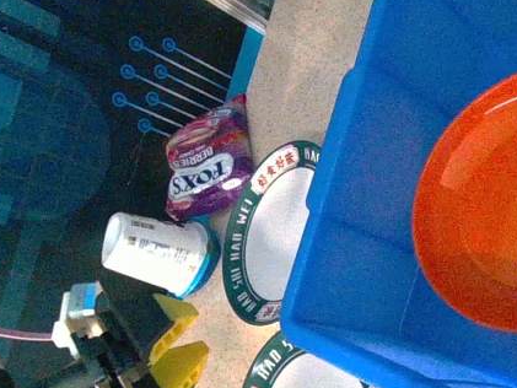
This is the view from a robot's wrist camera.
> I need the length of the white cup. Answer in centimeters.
approximately 12.4 centimetres
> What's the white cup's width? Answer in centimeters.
approximately 7.5 centimetres
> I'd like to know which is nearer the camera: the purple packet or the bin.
the bin
